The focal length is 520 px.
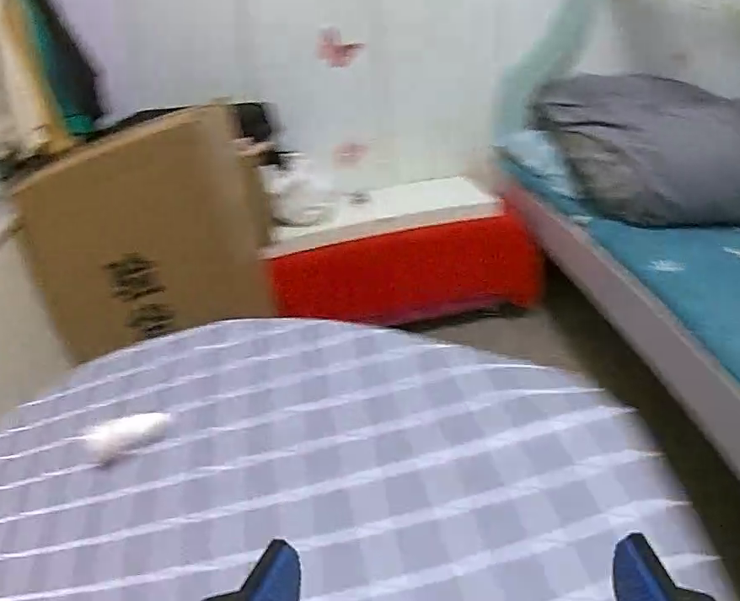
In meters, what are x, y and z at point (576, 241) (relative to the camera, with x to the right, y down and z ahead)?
(0.510, -0.164, 1.234)

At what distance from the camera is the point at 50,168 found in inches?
35.66

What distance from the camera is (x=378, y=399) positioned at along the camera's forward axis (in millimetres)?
313

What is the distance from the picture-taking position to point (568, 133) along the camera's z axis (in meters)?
1.340

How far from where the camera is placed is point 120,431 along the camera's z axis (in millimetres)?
302

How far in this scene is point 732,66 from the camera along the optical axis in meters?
1.563

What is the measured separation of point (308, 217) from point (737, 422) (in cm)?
122.7

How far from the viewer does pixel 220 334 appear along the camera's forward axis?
16.32 inches

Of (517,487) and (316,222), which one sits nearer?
(517,487)

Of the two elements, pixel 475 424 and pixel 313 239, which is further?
pixel 313 239

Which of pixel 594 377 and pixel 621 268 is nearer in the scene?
pixel 621 268

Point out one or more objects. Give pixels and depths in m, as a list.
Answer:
- red low bench (400,265): 1.486 m
- worktop (367,523): 0.236 m
- cardboard box (147,244): 0.983 m
- small white crumpled scrap (126,434): 0.304 m
- grey pillow (687,156): 1.078 m

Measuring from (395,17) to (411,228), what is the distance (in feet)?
2.303

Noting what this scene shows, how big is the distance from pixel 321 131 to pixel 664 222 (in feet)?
3.488

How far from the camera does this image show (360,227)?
1.485 m

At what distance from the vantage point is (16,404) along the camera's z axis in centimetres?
82.6

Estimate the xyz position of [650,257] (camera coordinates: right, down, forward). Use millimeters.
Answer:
(603, -117, 1018)

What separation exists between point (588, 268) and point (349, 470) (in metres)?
1.090
